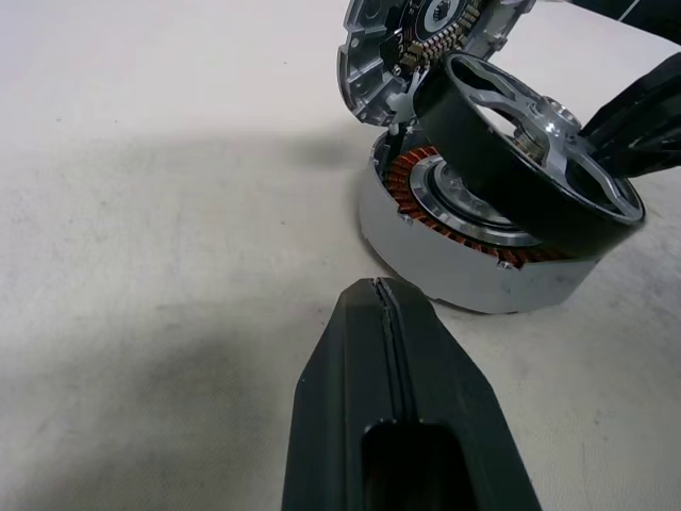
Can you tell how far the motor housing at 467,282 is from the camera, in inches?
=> around 5.2 in
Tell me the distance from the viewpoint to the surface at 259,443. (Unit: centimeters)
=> around 10.2 cm
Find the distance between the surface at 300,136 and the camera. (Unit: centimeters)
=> around 21.5 cm
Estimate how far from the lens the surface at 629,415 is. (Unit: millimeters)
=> around 125 mm
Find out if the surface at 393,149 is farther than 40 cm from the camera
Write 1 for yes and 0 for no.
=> 0
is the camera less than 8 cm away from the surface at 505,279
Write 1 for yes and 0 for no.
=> 0
